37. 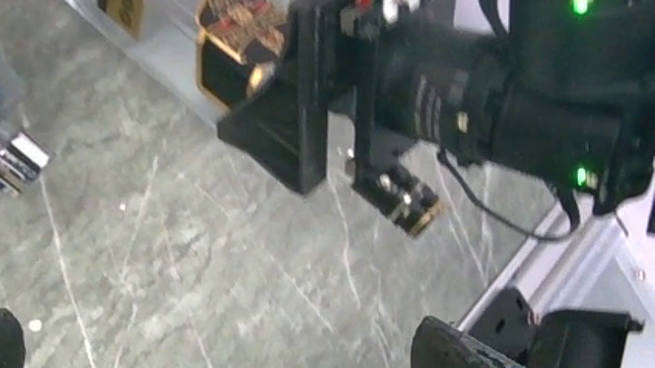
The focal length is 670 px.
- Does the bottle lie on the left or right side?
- Left.
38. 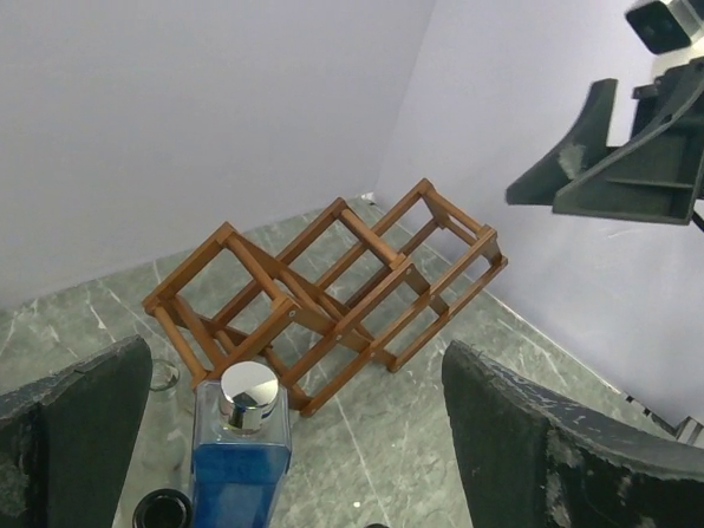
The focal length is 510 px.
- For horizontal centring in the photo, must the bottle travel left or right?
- Right.
